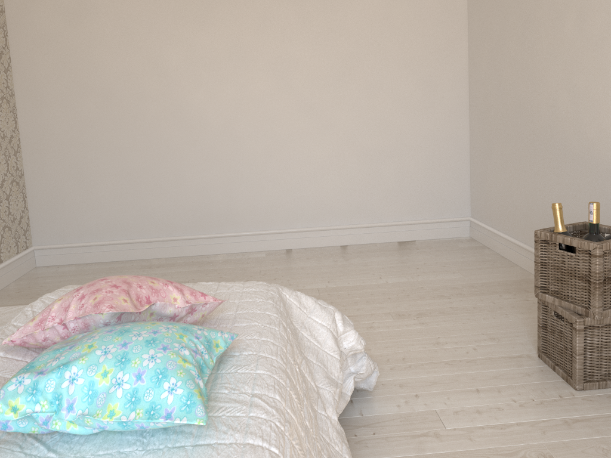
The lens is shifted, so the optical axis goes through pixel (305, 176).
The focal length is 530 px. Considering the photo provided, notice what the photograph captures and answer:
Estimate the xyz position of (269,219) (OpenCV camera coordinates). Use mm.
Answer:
(-275, 329, 4016)

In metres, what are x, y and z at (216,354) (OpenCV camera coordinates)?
(-0.18, 0.37, 1.08)

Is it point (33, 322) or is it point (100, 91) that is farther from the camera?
point (100, 91)

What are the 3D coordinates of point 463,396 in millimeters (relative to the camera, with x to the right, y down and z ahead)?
(562, 785, 1875)

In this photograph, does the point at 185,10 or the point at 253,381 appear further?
the point at 185,10

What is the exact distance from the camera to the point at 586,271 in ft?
6.08

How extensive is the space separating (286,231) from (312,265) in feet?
1.65

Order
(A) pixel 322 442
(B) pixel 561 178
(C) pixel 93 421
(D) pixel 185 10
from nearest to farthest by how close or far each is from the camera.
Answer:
(C) pixel 93 421 → (A) pixel 322 442 → (B) pixel 561 178 → (D) pixel 185 10

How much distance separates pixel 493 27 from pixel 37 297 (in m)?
3.38

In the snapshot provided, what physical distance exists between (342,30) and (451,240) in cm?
180

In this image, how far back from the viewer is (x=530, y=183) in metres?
3.15

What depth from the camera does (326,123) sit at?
396cm

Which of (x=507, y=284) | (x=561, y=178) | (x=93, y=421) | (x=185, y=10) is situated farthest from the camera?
(x=185, y=10)

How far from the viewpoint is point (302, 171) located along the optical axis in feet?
13.1

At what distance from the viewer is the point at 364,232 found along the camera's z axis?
407cm

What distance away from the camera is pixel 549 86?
286 centimetres

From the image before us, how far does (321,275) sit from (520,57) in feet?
5.94

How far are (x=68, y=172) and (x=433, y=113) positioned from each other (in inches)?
109

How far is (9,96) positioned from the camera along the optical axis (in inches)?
145

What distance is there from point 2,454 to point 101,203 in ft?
10.7

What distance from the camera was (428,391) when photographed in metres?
1.92

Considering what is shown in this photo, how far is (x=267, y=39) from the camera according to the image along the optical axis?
12.7 ft

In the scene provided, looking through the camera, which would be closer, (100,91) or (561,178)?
(561,178)
